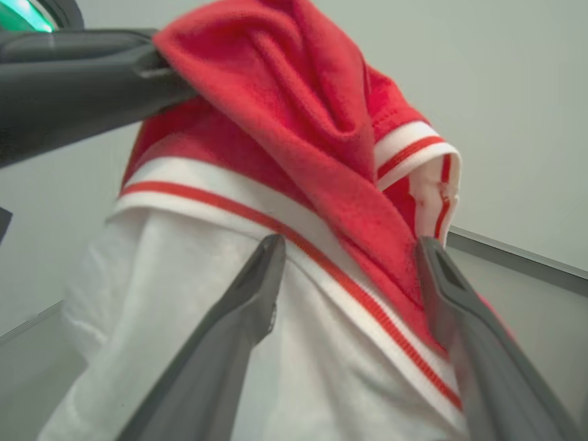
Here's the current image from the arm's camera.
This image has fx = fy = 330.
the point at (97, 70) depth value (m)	0.09
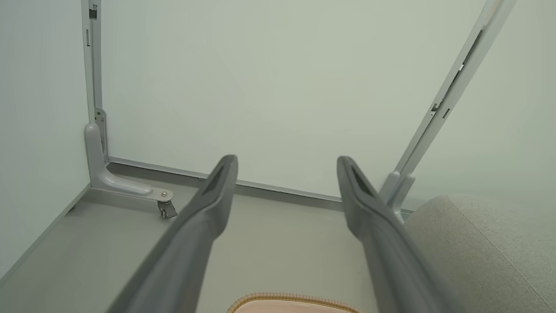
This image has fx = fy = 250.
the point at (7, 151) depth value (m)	0.37
